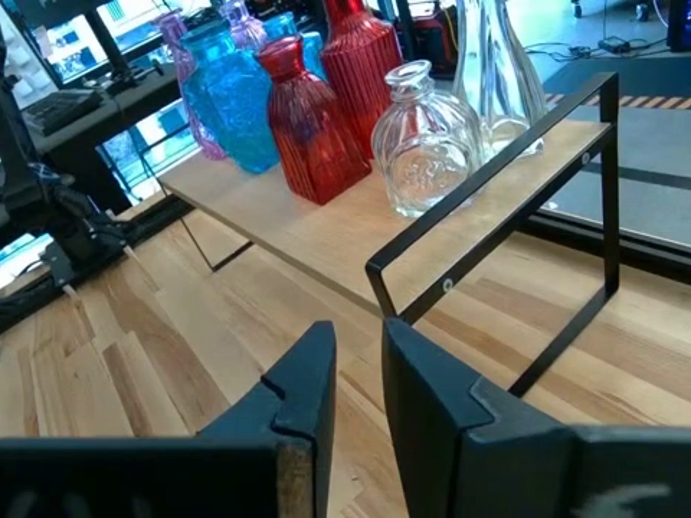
[INFO] the red vase near column 324, row 163 real width (centimetres): 5.2
[INFO] the red vase near column 324, row 163 actual length (centimetres): 11.3
